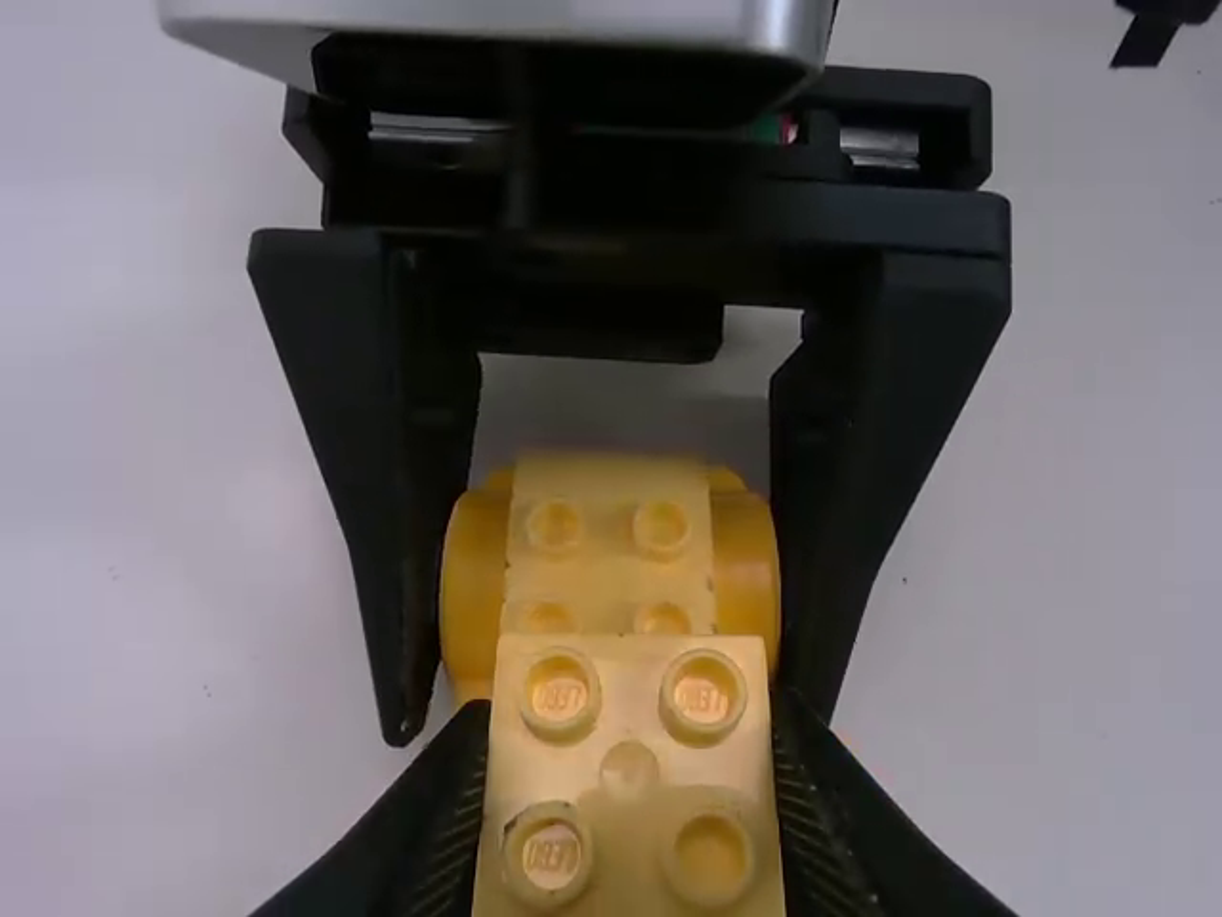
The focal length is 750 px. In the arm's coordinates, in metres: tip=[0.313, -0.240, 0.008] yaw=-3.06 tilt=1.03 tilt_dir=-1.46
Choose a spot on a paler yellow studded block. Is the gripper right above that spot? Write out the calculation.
Paler yellow studded block: at (631, 807)
Spot straight below the gripper: (631, 736)
Offset right in the picture: about 0.000 m
Offset up in the picture: about -0.010 m
Picture right, in the arm's axes = (cos(yaw), sin(yaw)) = (cos(-3.06), sin(-3.06)) = (-0.997, -0.082)
Picture up, in the arm's axes = (-sin(yaw), cos(yaw)) = (0.082, -0.997)
Move = offset right * picture right + offset up * picture up = 0.000 * (-0.997, -0.082) + (-0.010) * (0.082, -0.997) = (-0.001, 0.010) m
Goal = tip + move = (0.313, -0.240) + (-0.001, 0.010) = (0.312, -0.230) m
Distance to move = sqrt((-0.001)^2 + 0.010^2) = 0.010 m
Lined up (within 0.02 m)? 0.010 < 0.02, so yes
